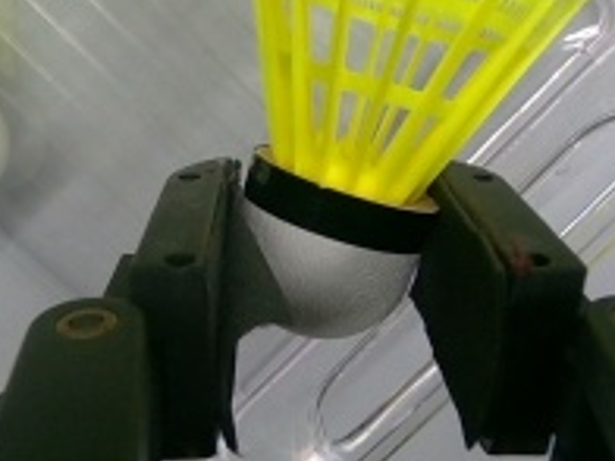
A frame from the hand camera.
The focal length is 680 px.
What depth would a depth sensor at the camera report for the point at (101, 274) in centimeters?
=> 17.5
Which object has the greater depth, the point at (403, 327) or the point at (76, 368)?
=> point at (403, 327)
Can you tell if the yellow shuttlecock at pixel (384, 73) is more than 4 cm away from the camera?
=> Yes.
How far away does the point at (42, 76) sit from the point where this was shot in centimeters?
=> 16.7
